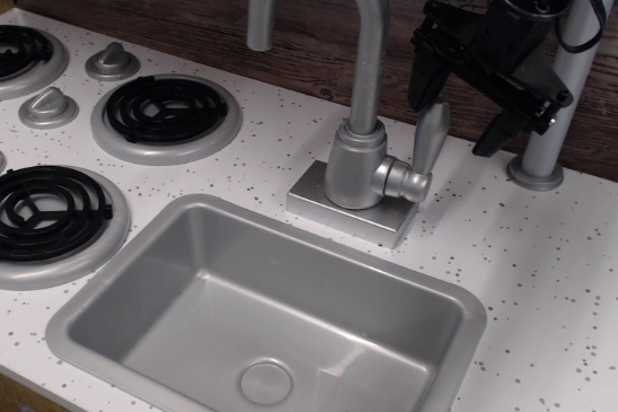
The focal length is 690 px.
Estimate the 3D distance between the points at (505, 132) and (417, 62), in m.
0.070
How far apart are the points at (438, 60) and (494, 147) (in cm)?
6.6
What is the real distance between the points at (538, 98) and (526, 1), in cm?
6.6
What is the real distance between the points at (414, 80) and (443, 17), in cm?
4.5
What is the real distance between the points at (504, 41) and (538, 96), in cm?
3.9
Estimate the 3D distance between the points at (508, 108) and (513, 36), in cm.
4.6
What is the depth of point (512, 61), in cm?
38.8
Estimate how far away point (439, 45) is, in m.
0.419
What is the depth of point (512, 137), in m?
0.418
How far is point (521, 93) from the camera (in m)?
0.414
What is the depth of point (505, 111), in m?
0.408
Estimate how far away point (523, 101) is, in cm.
40.6
